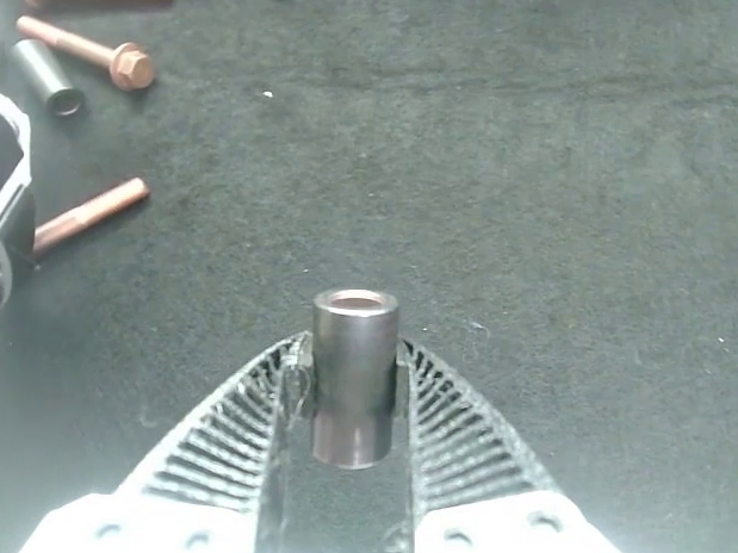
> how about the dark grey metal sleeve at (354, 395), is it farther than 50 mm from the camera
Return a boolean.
true
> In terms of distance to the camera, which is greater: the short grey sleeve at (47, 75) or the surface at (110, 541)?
the short grey sleeve at (47, 75)
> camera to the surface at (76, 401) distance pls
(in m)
about 0.233 m
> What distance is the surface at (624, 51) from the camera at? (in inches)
about 9.5 in
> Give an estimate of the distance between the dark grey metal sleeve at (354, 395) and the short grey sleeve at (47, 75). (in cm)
about 24.3 cm
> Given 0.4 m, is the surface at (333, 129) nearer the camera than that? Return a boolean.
true
